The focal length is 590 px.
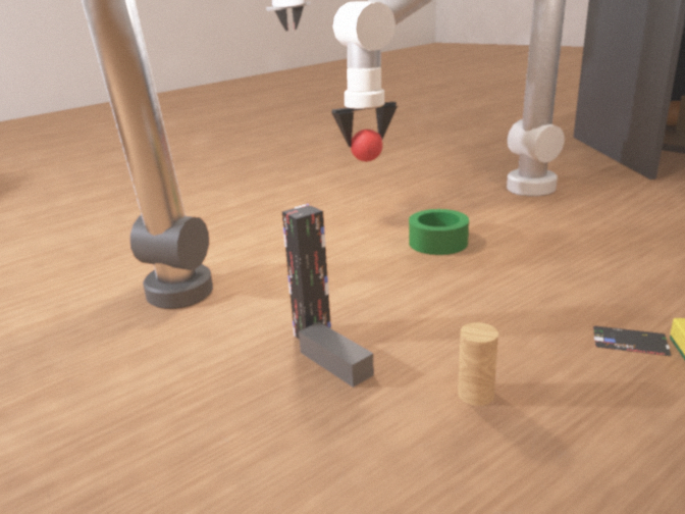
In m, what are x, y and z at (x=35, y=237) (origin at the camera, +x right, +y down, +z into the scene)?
(-0.681, -0.044, 1.271)

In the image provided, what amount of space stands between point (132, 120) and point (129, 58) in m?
0.084

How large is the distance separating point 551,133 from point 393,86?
1.564 metres

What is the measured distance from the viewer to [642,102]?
138.2 centimetres

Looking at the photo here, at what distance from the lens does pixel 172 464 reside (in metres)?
0.634

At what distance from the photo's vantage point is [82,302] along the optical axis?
0.983 m

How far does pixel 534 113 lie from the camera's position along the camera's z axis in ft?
4.188

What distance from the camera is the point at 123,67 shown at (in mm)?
786

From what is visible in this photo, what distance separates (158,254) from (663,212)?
96.0 centimetres

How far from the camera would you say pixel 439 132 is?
1.906 m

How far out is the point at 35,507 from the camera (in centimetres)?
58.5

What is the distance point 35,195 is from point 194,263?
34.20 inches

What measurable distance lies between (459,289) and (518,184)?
1.531 ft

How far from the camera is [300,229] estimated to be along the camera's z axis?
2.490 ft

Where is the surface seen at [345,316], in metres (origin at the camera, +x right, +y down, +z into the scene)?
(0.003, 0.090, 0.902)

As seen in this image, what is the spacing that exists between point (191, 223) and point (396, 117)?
4.461ft

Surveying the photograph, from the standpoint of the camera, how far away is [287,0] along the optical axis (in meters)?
1.189

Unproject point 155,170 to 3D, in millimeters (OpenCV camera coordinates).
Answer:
(-277, -128, 862)
